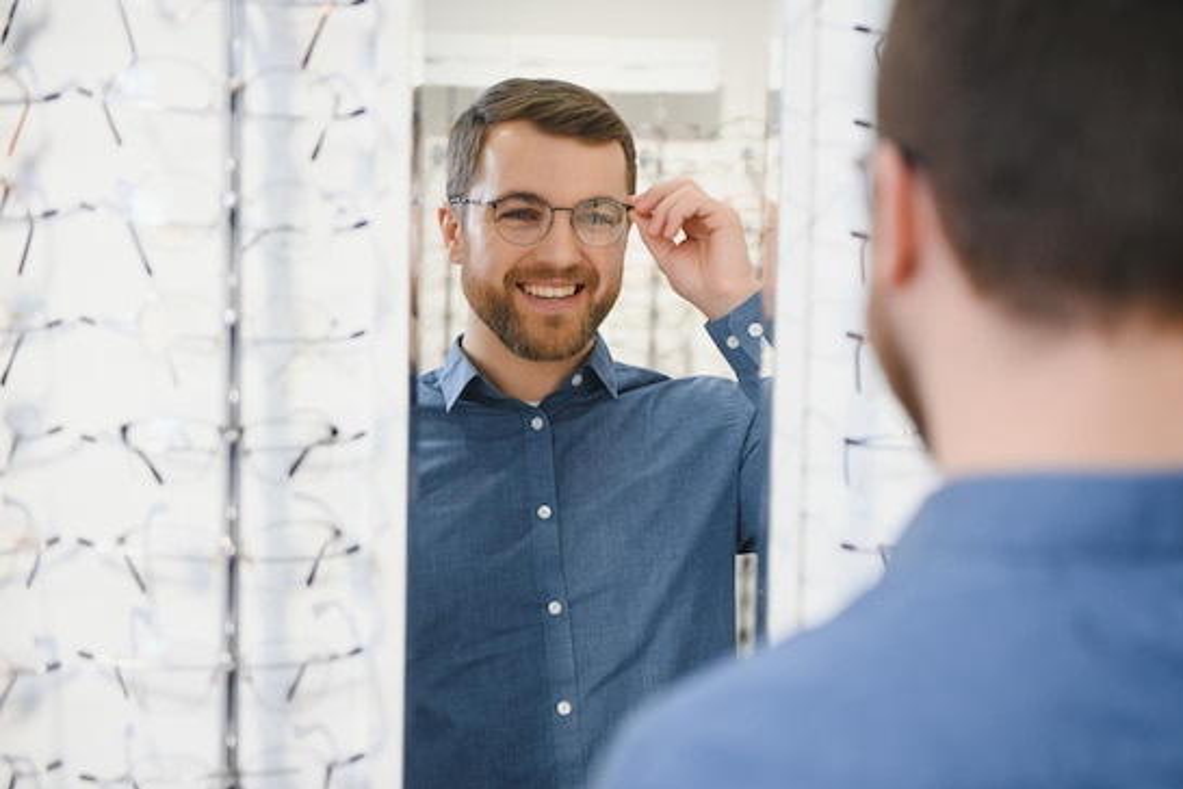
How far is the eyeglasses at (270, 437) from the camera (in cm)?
100.2
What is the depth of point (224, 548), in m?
1.007
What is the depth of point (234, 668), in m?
1.011
